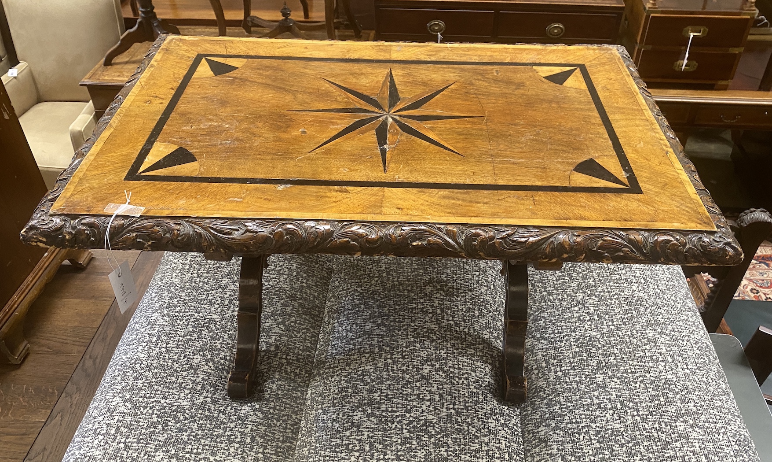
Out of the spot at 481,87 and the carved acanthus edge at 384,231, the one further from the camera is the spot at 481,87.
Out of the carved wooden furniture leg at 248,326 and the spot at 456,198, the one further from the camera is the carved wooden furniture leg at 248,326.
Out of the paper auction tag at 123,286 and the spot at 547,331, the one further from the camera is the spot at 547,331.
